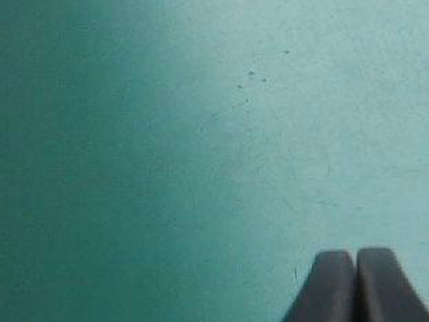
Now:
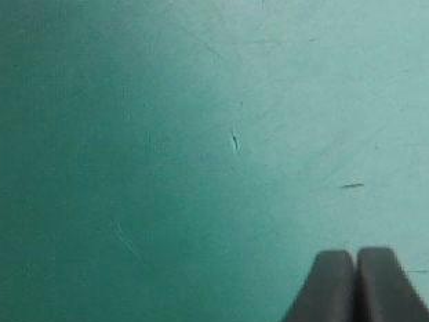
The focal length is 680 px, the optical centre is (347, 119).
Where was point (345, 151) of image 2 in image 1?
hidden
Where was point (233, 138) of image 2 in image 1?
[295, 273]
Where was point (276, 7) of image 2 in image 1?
[337, 179]
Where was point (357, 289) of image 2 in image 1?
on the gripper
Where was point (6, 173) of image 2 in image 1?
[132, 272]
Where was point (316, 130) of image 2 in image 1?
hidden
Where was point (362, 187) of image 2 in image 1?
out of view
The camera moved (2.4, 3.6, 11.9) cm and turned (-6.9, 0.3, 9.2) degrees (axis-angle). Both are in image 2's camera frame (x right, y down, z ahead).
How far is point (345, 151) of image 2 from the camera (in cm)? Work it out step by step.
Match in image 1: hidden, so can't triangulate
Estimated depth ≈ 26.4 cm
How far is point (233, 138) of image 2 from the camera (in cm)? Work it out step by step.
Match in image 1: (295, 273)
Lens distortion: small
Corrected for the turn = (295, 273) rotated by (6.9, -0.3, -9.2) degrees = (311, 196)
Disparity in x = 311 - 233 = 78 px
Pixels from centre = 311 - 347 = -36 px
Depth = (focal length × move right - pixels from centre × move ahead) / disparity = (680 × 2.4 - (-36) × 11.9) / 78 = (1632 - (-428.4)) / 78 = 2060.4 / 78 = 26.4 cm
